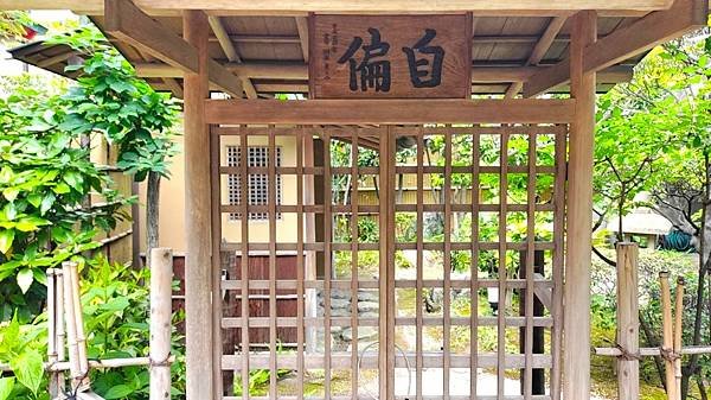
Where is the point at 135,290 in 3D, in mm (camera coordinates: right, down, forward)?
(-1910, 783, 4172)

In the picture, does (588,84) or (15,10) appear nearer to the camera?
(15,10)

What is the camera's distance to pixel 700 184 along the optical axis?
4867mm

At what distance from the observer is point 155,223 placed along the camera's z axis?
5324 millimetres

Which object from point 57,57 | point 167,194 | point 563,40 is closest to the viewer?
point 563,40

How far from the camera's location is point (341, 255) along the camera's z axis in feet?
37.9

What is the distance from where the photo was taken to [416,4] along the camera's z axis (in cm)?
186

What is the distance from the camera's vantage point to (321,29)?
2.77 metres

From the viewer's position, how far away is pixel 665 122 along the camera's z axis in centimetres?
414

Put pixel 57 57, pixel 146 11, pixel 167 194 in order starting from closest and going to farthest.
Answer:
pixel 146 11 → pixel 57 57 → pixel 167 194

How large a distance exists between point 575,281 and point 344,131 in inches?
63.7

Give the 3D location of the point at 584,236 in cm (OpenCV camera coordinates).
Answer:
(133, 21, 278)

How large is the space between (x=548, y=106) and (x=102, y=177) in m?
3.72

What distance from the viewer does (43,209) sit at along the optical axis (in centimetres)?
365

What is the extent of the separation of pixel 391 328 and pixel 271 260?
32.8 inches

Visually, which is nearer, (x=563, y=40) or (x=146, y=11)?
(x=146, y=11)

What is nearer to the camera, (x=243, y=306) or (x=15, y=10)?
(x=15, y=10)

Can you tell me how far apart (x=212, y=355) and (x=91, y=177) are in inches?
85.0

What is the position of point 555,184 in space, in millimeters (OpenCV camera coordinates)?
(1215, -94, 2922)

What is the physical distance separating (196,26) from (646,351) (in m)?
2.90

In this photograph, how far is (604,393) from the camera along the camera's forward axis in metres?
5.56

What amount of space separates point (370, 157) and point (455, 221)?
278 cm

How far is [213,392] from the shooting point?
283cm
